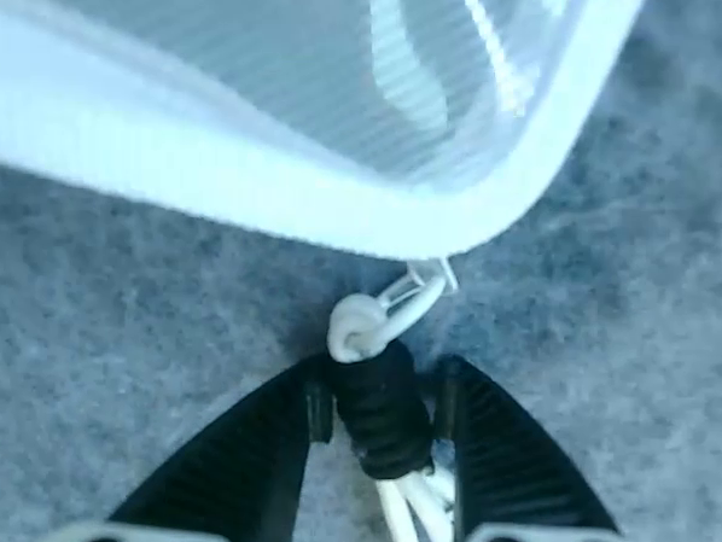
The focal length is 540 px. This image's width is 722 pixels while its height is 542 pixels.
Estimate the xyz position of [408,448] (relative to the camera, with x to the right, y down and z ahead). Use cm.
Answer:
(0.9, 3.5, 10.8)

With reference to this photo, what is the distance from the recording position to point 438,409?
0.108m

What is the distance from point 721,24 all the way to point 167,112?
0.092m

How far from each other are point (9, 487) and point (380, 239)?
112mm

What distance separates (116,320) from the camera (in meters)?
0.113

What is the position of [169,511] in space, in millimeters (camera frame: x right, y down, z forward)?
(-28, 35, 80)

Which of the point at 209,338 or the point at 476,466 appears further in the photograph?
the point at 209,338

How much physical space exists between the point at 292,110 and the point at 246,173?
0.014 meters

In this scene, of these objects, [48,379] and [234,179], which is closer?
[234,179]

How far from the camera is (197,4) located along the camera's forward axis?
8.7cm

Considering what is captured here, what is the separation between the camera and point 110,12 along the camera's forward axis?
0.291 feet

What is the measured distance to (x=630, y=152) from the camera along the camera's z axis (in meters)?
0.093

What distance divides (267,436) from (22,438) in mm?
70

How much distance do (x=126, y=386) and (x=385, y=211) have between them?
0.069 metres

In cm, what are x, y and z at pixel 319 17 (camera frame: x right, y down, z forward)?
(-0.7, -4.1, 8.7)

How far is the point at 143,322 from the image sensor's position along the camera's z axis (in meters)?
0.113

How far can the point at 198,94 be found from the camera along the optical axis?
0.306 ft

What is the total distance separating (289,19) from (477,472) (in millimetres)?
79

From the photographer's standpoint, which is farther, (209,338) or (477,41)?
(209,338)

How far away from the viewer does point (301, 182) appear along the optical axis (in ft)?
0.318

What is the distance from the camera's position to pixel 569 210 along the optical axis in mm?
98
